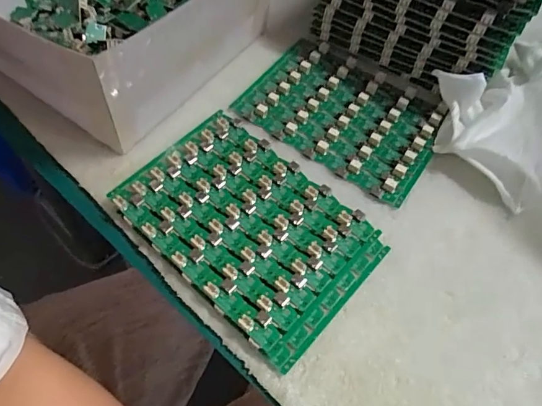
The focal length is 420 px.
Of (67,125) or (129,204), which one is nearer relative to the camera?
(129,204)

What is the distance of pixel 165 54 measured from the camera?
0.297 meters

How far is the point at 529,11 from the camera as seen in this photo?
0.313 m

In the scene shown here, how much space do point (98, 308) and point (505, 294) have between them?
16.35 inches

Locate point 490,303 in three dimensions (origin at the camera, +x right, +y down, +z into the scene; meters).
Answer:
(0.148, 0.068, 0.298)

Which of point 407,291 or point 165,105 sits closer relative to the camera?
point 407,291

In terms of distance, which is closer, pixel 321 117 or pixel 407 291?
pixel 407 291

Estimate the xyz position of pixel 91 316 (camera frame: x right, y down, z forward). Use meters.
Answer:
(-0.209, 0.132, 0.474)

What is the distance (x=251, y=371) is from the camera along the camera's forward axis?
259mm

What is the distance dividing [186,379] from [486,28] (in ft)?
1.749

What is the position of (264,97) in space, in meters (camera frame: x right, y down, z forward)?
(-0.006, -0.090, 0.361)

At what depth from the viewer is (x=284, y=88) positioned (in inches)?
14.49

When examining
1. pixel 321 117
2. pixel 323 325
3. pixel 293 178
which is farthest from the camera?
pixel 321 117

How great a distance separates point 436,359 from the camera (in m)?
0.276

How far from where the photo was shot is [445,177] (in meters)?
0.345

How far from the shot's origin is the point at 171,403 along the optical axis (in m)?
0.543

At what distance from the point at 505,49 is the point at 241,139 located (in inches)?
8.41

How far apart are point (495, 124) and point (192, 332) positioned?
447 mm

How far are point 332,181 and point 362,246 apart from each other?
0.059 m

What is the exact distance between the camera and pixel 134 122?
314 millimetres

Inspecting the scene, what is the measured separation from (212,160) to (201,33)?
0.318ft

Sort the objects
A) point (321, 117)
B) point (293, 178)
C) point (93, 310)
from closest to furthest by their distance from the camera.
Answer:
point (293, 178)
point (321, 117)
point (93, 310)

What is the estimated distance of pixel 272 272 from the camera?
280 mm
